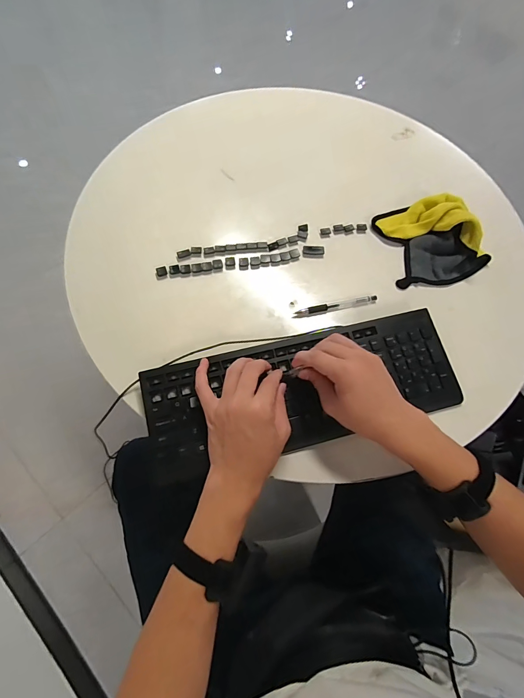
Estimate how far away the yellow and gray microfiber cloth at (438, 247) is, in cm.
55.9
